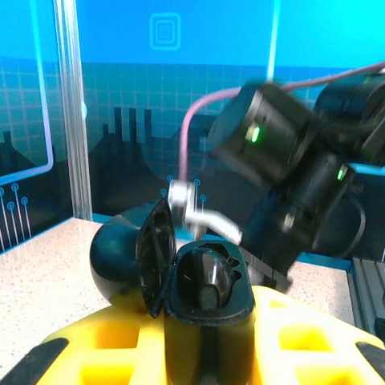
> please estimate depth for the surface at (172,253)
3 in
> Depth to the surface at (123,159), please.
33 in
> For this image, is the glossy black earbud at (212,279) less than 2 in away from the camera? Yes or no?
no
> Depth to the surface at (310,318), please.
3 in
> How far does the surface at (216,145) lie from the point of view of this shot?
9 in
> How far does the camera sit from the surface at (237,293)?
3 in
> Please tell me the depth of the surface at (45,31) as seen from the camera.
29 in
